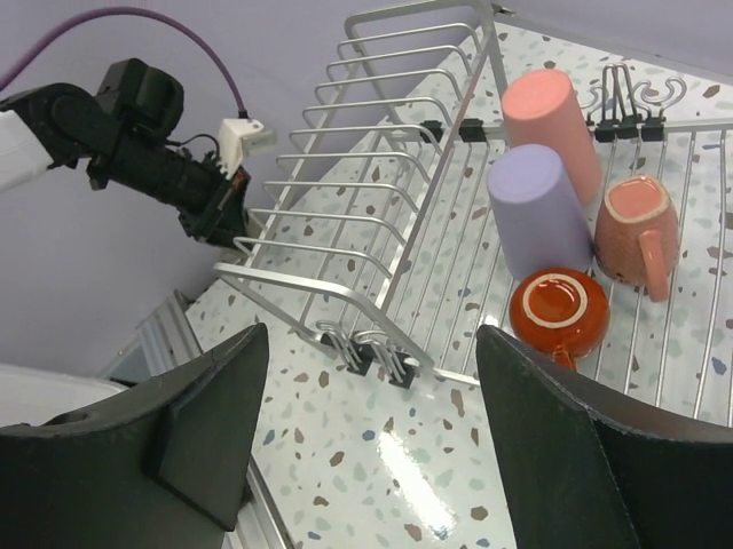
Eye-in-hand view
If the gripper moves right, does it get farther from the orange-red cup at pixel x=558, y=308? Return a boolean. false
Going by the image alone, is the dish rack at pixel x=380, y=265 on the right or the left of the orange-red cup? left
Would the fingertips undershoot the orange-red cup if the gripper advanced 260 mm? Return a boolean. false
